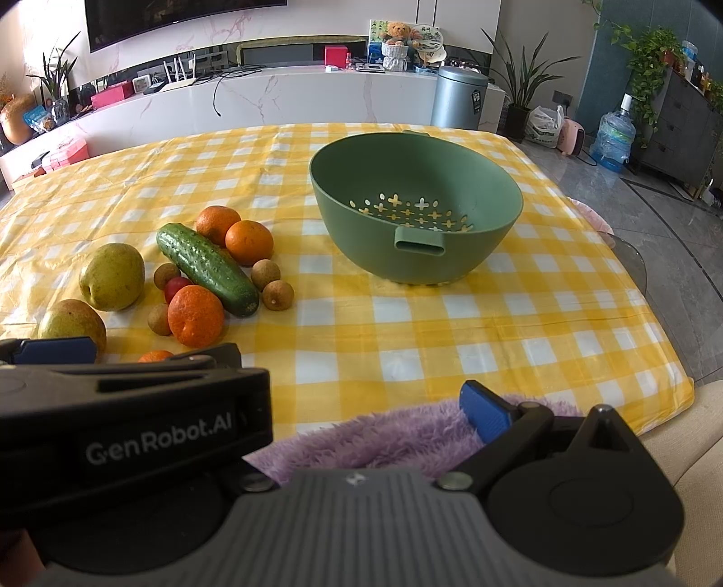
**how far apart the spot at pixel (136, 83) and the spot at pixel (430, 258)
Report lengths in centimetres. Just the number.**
217.2

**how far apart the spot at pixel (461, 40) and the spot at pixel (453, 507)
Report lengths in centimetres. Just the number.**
214.5

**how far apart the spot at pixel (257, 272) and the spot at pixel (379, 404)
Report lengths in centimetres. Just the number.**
14.3

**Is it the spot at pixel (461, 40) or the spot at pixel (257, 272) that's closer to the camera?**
spot at pixel (257, 272)

